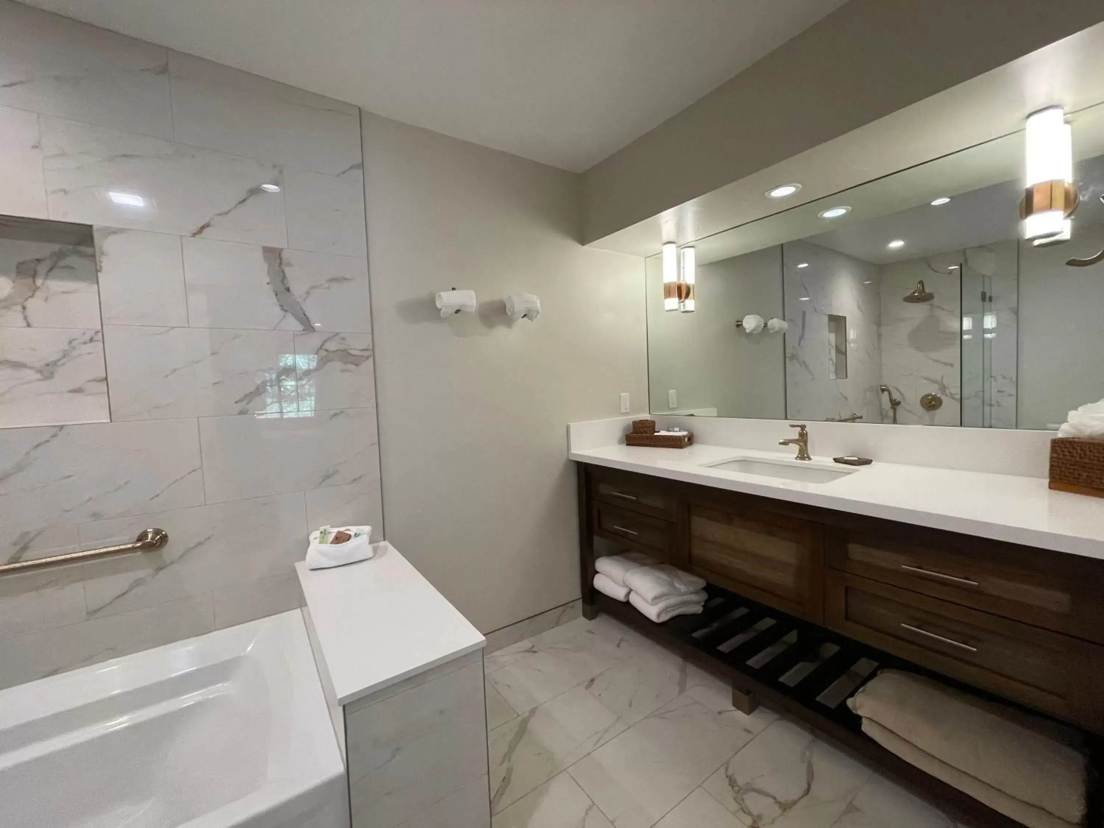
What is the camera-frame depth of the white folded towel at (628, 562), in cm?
225.2
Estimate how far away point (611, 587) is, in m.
2.21
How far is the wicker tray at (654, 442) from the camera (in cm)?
235.2
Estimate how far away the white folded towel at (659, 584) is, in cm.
206.2
